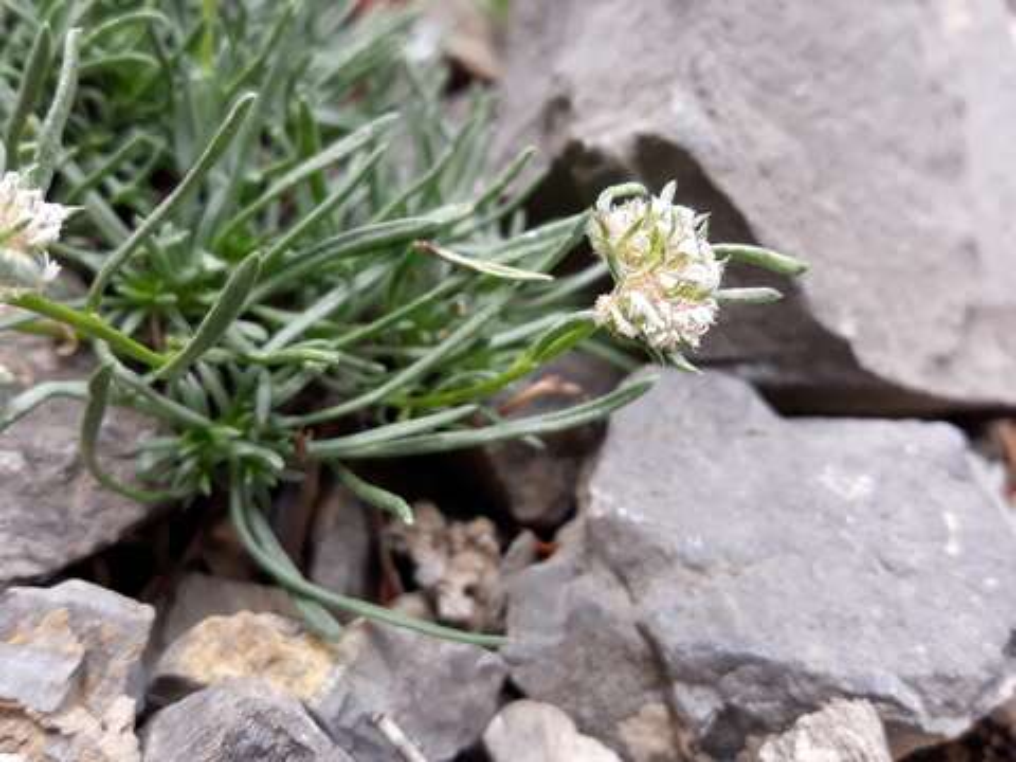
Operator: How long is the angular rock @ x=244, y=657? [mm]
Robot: 19 millimeters
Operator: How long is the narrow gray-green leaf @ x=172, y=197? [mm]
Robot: 27 millimeters
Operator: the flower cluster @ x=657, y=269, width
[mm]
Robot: 12 millimeters
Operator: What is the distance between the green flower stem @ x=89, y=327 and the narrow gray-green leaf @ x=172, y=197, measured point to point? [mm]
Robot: 17 millimeters
